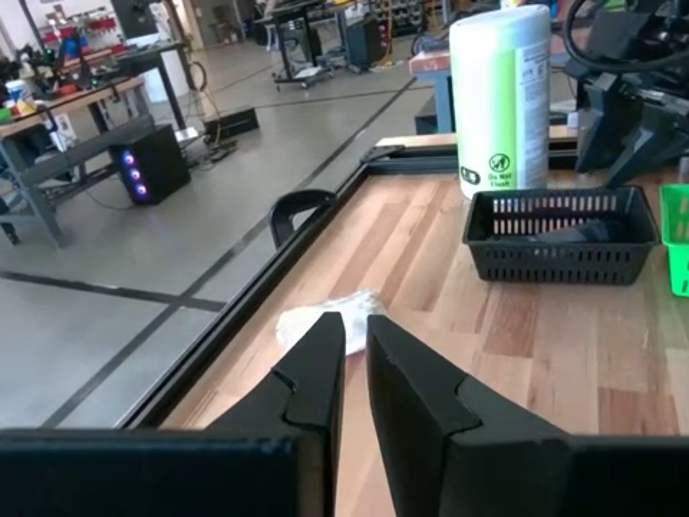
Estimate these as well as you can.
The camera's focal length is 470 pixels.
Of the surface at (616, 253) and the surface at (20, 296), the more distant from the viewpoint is the surface at (20, 296).
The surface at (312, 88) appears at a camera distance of 5.92 meters.
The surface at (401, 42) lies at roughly 6.81 meters from the camera.
